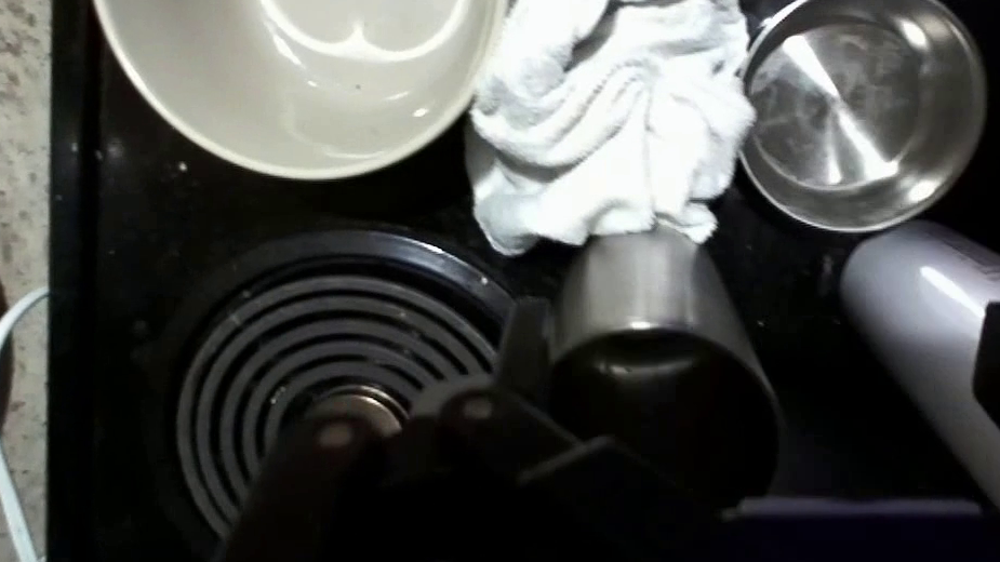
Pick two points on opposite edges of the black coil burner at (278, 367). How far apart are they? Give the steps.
True size ≈ 18.2 cm
Edges: (174, 431), (459, 258)
Size in pixels = √((459 − 174)² + (431 − 258)²) = 333 px
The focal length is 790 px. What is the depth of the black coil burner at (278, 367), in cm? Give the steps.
Distance from the camera = focal length × true size ÷ size in pixels = 790 × 18.2 ÷ 333 = 43.2 cm
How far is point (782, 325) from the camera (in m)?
0.413
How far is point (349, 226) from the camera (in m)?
0.405
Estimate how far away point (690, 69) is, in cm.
32.8
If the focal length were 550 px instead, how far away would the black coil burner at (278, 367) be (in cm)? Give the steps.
Distance from the camera = focal length × true size ÷ size in pixels = 550 × 18.2 ÷ 333 = 30.1 cm
